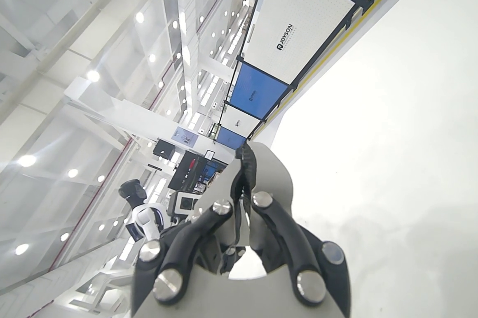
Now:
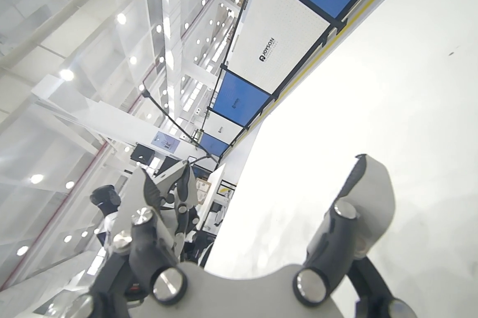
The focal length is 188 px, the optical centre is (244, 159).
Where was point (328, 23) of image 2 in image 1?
[352, 3]
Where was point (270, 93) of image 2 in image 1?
[288, 83]
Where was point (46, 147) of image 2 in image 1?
[79, 144]
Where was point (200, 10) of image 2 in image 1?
[214, 2]
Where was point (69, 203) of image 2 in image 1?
[101, 195]
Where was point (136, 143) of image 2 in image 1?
[157, 139]
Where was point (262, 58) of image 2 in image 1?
[279, 46]
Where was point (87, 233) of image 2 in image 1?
[118, 222]
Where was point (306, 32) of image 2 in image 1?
[327, 14]
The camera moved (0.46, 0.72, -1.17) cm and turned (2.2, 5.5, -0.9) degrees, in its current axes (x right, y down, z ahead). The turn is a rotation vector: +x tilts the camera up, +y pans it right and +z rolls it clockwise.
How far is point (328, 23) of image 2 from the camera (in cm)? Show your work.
In image 1: (352, 3)
Lens distortion: small
With the camera's turn undone = (352, 3) rotated by (-2.2, -5.5, 0.9) degrees = (329, 23)
Shift in x = 329 - 328 = 1 px, too small to triangulate
Depth ~ 203.0 cm
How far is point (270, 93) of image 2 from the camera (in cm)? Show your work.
In image 1: (288, 83)
Lens distortion: small
With the camera's turn undone = (288, 83) rotated by (-2.2, -5.5, 0.9) degrees = (270, 93)
Shift in x = 270 - 270 = 0 px, too small to triangulate
Depth ~ 317.2 cm
